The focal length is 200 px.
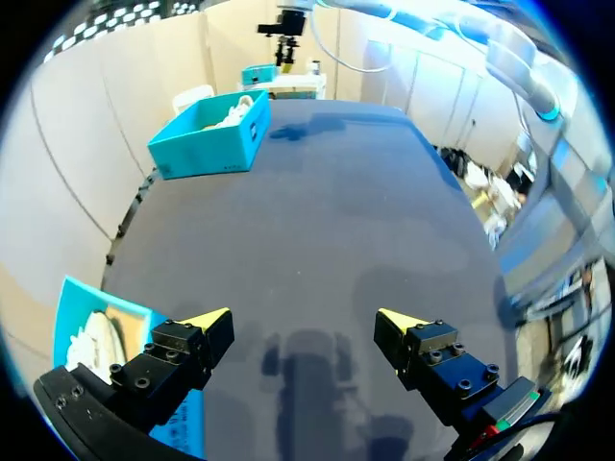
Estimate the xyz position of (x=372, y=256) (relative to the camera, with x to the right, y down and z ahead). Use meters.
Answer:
(0.122, 0.040, 0.358)

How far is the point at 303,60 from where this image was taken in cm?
158.5

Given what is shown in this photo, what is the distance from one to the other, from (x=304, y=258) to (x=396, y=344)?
11.09 inches

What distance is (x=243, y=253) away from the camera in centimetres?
36.5

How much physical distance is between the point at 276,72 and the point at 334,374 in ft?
7.326

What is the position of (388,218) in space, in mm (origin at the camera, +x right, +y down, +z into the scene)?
(179, -36, 412)

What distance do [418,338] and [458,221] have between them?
494 mm

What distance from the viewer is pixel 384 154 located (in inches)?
22.38

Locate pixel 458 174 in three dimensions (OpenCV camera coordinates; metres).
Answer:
(1.807, -0.718, 1.817)

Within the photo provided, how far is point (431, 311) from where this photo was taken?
28.9 centimetres

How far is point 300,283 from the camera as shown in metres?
0.330

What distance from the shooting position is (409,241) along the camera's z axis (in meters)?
0.376

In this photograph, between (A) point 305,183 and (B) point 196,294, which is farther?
(A) point 305,183

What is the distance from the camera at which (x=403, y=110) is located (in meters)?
1.762

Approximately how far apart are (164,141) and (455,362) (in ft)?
2.066

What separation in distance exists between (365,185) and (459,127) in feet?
7.803

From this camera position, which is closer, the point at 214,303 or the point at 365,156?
the point at 214,303

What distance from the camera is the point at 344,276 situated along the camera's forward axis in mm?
337

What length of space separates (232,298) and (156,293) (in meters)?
0.171

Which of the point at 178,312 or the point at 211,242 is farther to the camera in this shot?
the point at 211,242

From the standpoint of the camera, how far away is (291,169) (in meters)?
0.510

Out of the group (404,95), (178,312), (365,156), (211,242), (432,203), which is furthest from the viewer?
(404,95)

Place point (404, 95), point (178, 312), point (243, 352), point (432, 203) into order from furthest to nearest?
point (404, 95), point (432, 203), point (178, 312), point (243, 352)
